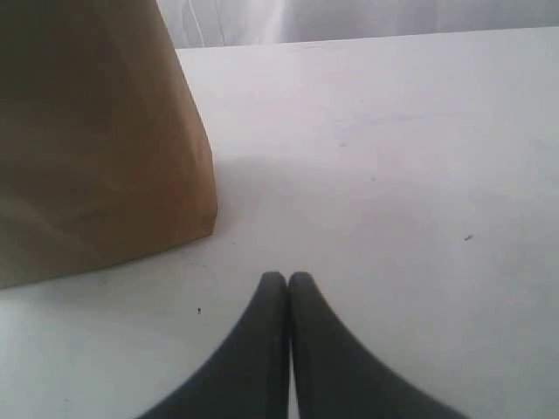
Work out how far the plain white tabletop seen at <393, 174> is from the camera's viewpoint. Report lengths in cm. It's roughly 41.0 centimeters from the lens.
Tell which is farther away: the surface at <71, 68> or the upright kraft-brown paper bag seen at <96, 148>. The upright kraft-brown paper bag seen at <96, 148> is the more distant one.
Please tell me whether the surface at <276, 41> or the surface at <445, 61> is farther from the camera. Looks like the surface at <276, 41>.
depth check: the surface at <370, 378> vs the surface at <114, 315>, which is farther Probably the surface at <114, 315>.
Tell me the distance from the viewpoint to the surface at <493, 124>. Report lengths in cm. Maybe 45.0 centimeters.
